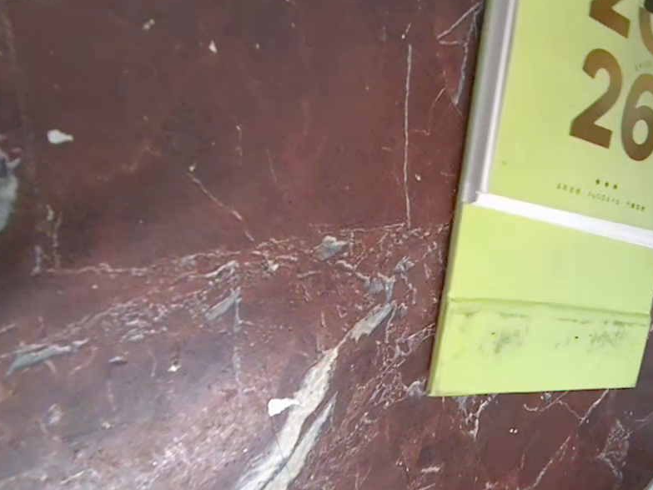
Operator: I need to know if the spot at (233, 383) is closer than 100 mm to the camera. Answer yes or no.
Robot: no
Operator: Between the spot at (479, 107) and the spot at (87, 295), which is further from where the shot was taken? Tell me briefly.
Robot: the spot at (479, 107)
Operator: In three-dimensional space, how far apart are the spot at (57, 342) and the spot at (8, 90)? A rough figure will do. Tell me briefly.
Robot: Close to 62 mm.
